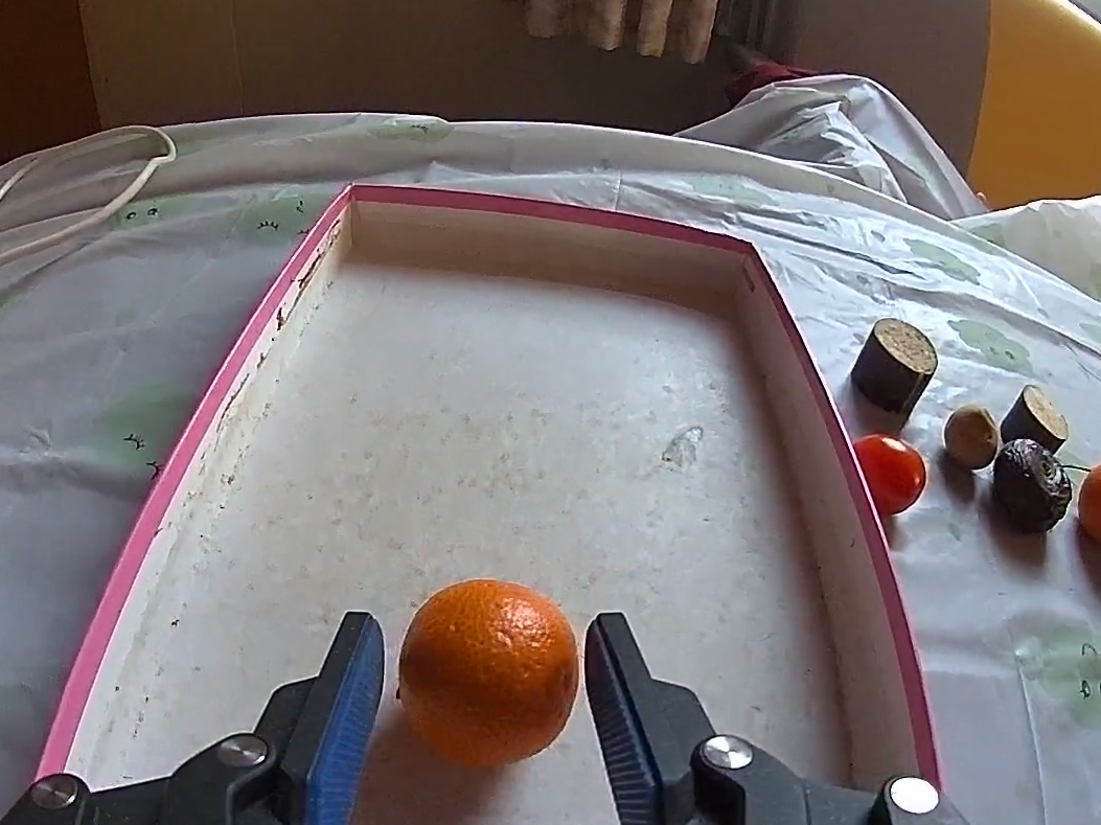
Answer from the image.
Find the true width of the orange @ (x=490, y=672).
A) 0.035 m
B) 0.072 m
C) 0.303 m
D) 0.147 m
A) 0.035 m

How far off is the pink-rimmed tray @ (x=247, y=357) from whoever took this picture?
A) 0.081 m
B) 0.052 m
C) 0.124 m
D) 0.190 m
D) 0.190 m

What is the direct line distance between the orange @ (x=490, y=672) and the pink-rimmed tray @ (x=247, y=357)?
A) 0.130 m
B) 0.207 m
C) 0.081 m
A) 0.130 m

